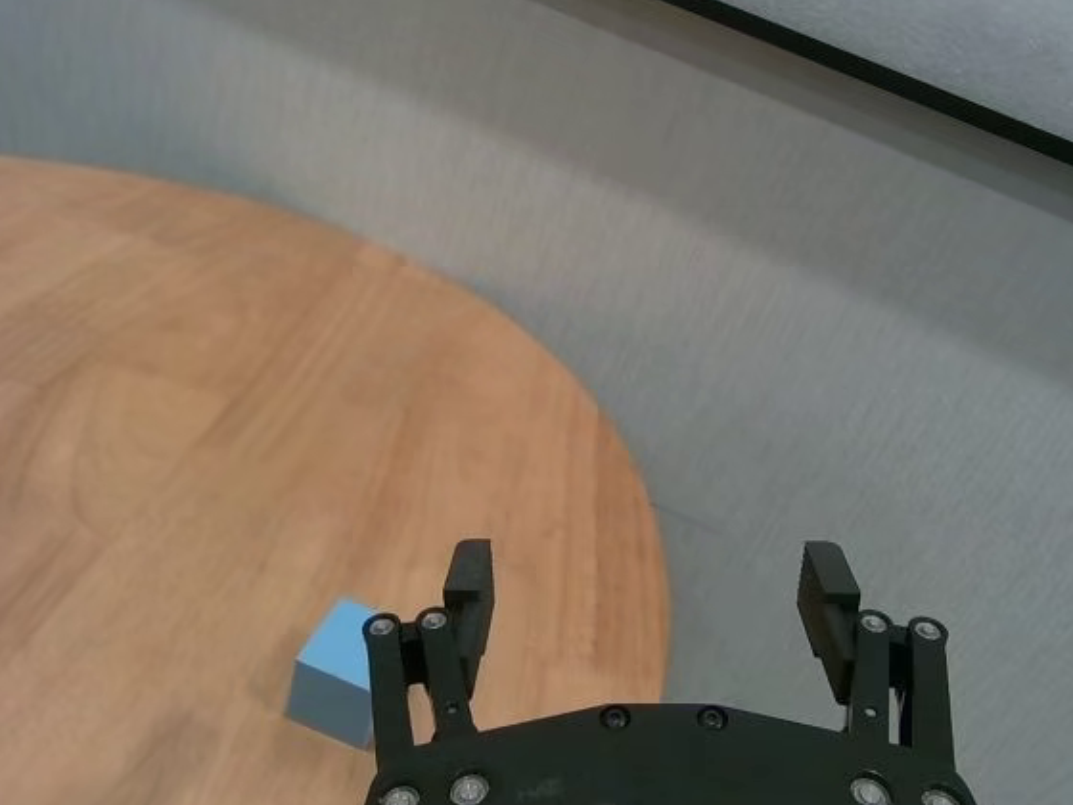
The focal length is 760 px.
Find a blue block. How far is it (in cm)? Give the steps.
Location: (332, 698)
Opposite edges: (328, 734), (332, 609)
Span in the image = √((332 - 328)² + (734 - 609)²) = 125 px
Real span ≈ 4.0 cm
Distance = focal length × real span / span in the image = 760 × 4.0 / 125 = 24.3 cm
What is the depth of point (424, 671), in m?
0.14
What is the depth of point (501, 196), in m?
0.56
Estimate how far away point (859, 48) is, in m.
0.44
